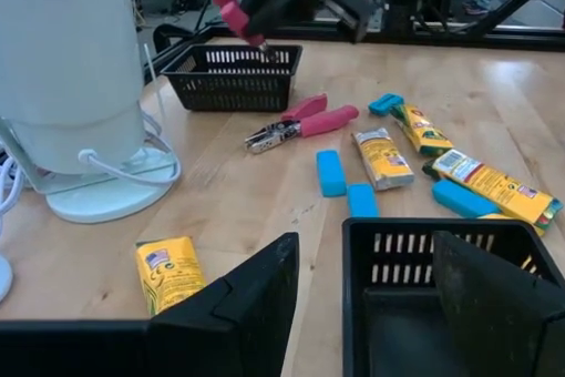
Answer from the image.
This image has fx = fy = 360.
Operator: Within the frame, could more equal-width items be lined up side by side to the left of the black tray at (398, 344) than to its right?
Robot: yes
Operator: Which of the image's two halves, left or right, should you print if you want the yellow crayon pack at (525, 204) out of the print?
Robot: left
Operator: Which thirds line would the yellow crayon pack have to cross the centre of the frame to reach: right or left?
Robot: left
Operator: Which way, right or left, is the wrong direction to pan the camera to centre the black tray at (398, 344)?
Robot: left
